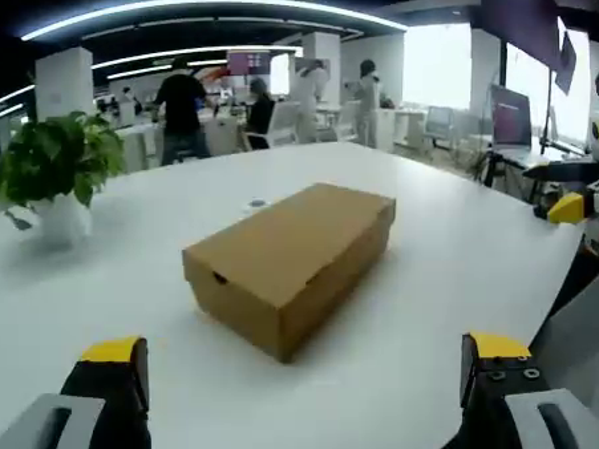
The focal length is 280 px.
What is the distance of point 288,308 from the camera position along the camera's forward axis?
0.246 m

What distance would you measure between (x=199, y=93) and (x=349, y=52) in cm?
507.1

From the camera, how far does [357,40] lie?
570.8 centimetres

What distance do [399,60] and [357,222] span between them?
6.148 meters

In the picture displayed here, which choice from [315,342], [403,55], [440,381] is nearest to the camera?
[440,381]

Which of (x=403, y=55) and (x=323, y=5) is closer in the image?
(x=323, y=5)

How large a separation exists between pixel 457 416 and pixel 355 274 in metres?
0.231

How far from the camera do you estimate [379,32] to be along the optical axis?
522.6cm

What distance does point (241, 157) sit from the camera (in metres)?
1.116

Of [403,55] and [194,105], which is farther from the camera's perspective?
[403,55]

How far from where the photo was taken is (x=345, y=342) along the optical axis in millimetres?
302

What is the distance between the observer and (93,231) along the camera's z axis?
55.0 cm

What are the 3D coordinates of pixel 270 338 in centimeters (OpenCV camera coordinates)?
(-3.0, 11.5, 26.8)

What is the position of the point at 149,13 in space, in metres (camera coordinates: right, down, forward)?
(-2.577, -3.526, 3.243)

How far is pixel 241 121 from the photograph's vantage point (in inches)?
121.23

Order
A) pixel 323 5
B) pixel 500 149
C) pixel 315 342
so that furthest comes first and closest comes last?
pixel 323 5, pixel 500 149, pixel 315 342

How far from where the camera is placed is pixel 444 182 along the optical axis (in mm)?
811

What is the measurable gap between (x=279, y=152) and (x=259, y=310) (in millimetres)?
1008

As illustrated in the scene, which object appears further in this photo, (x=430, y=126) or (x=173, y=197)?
(x=430, y=126)

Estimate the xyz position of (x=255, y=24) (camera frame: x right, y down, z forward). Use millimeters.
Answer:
(-967, -4272, 4878)

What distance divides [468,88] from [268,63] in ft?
11.642

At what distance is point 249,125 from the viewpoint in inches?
113.14

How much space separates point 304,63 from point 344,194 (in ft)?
11.909
